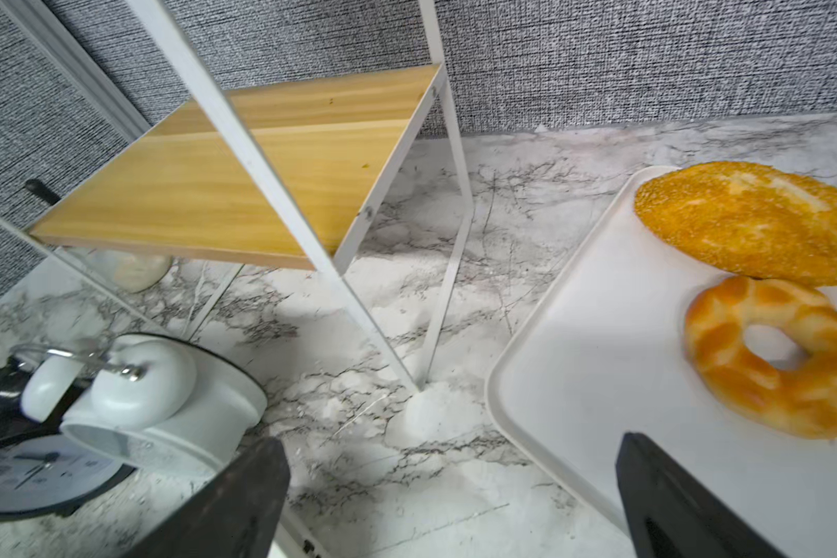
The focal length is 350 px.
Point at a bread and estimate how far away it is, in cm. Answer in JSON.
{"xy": [763, 222], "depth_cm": 25.7}
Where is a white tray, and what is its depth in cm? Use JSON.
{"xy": [594, 376], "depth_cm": 26.8}
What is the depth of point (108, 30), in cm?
59.7
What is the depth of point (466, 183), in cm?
39.1
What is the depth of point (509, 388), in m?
0.278
